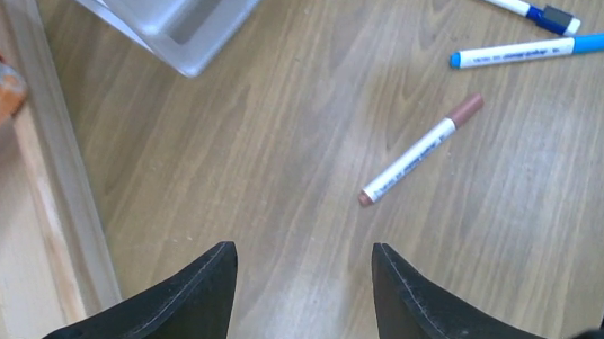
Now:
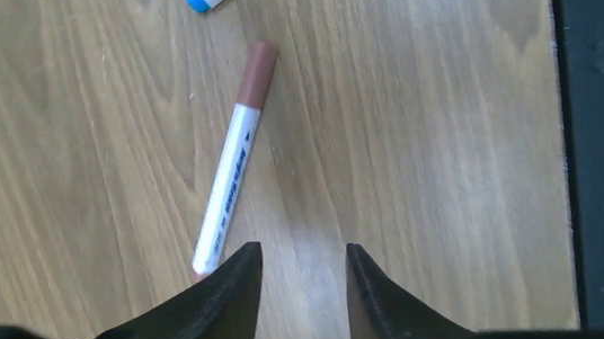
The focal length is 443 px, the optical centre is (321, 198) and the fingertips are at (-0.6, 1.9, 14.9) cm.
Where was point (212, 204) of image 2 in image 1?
[397, 164]
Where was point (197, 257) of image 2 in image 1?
[370, 186]
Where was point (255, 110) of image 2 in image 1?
[454, 127]
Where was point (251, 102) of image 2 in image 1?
[456, 121]
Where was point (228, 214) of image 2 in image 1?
[403, 172]
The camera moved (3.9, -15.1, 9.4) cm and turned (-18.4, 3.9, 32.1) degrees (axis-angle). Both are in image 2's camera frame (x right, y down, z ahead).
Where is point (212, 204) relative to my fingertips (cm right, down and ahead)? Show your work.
In image 1: (397, 164)
Lens distortion: small
Corrected for the turn = (397, 164) rotated by (18.4, -3.9, -32.1) degrees = (300, -11)
Shift in y = -11 - 204 = -215 px
Pixels from centre = -11 - 198 = -209 px
Depth = (focal length · move down - pixels from centre · move ahead) / shift = (443 · (-15.1) - (-209) · 9.4) / (-215) = (-6689.3 - (-1964.6)) / (-215) = -4724.7 / (-215) = 22.0 cm
Right of the camera = (x - centre x) · depth / focal length = (212 - 321) · 22.0 / 443 = -5.4 cm
Down from the camera = (y - centre y) · depth / focal length = (204 - 198) · 22.0 / 443 = 0.3 cm
Offset = (right, down, depth) - fingertips = (-5.4, 0.3, 22.0) - (-0.6, 1.9, 14.9) = (-4.8, -1.6, 7.1) cm
Between the fingers? no
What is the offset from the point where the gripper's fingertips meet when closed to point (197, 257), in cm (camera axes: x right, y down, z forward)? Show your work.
In image 1: (370, 186)
Lens distortion: small
Corrected for the turn = (370, 186) rotated by (18.4, -3.9, -32.1) degrees = (288, 27)
Shift in y = 27 - 257 = -230 px
Pixels from centre = 27 - 198 = -171 px
Depth = (focal length · move down - pixels from centre · move ahead) / shift = (443 · (-15.1) - (-171) · 9.4) / (-230) = (-6689.3 - (-1607.4)) / (-230) = -5081.9 / (-230) = 22.1 cm
Right of the camera = (x - centre x) · depth / focal length = (197 - 321) · 22.1 / 443 = -6.2 cm
Down from the camera = (y - centre y) · depth / focal length = (257 - 198) · 22.1 / 443 = 2.9 cm
Offset = (right, down, depth) - fingertips = (-6.2, 2.9, 22.1) - (-0.6, 1.9, 14.9) = (-5.6, 1.0, 7.2) cm
Between the fingers? no
